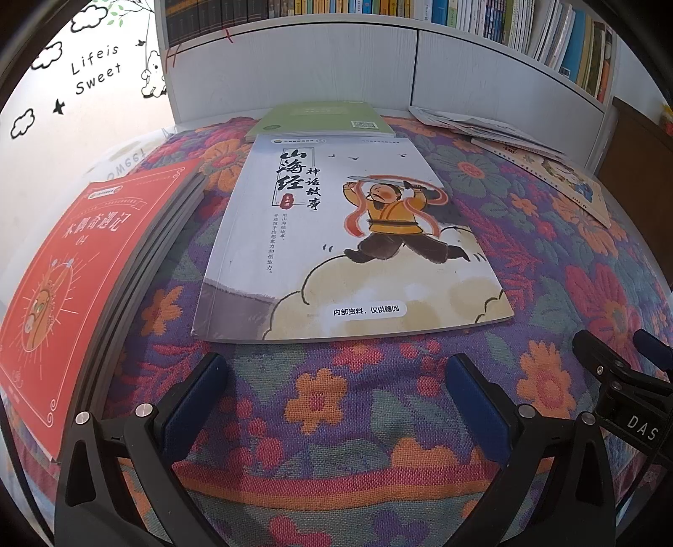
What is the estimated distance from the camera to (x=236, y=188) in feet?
0.581

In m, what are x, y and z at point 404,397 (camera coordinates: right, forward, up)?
(0.029, 0.097, -0.049)

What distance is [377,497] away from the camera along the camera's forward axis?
7.0cm

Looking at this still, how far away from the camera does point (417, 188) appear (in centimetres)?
18.5

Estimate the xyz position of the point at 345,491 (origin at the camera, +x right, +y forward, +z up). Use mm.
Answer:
(4, 72, -78)

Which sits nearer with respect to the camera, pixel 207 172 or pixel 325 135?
pixel 207 172

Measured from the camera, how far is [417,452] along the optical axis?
8.2cm

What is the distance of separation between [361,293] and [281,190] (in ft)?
0.337

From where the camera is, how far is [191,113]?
40.5 cm

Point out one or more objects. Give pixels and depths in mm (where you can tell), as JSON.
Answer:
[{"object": "flowered cloth", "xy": [336, 399], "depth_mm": 97}, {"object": "red book", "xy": [76, 269]}, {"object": "green book", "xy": [319, 117], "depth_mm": 286}]

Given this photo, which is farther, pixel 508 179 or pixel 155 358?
pixel 508 179

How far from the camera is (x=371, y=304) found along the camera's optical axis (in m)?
0.122

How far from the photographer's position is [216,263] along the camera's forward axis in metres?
0.133

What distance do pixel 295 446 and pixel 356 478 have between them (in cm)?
2.7

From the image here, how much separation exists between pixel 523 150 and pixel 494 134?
72 millimetres

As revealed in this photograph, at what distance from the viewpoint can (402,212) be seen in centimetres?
16.6

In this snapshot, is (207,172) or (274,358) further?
(207,172)

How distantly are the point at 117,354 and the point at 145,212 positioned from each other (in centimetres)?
9.1
